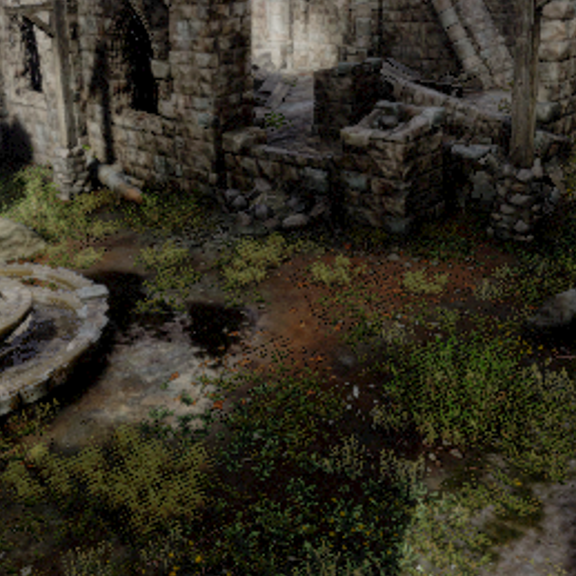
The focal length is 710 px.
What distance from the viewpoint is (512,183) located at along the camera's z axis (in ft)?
41.3

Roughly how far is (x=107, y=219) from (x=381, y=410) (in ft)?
27.6

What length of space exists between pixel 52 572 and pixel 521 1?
1031cm

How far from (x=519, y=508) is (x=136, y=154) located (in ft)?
42.8

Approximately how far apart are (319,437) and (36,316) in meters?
4.47

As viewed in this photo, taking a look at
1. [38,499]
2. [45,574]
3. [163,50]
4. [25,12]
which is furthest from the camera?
[163,50]

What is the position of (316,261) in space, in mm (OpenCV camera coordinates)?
(432, -532, 12198)

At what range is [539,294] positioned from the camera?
1102cm

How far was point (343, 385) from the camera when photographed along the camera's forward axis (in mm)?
9150

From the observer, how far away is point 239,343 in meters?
9.99

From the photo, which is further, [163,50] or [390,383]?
[163,50]

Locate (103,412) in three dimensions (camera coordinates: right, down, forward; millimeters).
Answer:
(-2201, 1385, 8664)

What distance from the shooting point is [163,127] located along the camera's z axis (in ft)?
54.6

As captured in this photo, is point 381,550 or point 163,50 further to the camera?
point 163,50

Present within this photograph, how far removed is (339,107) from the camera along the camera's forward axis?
61.9 ft

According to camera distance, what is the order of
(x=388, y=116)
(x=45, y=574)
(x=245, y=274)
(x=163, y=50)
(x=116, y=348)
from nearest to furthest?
1. (x=45, y=574)
2. (x=116, y=348)
3. (x=245, y=274)
4. (x=388, y=116)
5. (x=163, y=50)

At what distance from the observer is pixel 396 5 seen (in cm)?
2697

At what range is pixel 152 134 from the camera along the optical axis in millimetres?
17000

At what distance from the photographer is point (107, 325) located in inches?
389

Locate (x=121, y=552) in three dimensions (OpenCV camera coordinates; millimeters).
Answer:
(-1541, 2275, 6919)

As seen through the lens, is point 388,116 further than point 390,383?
Yes

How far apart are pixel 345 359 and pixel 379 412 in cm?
132

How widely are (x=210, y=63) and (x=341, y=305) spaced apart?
6.56m
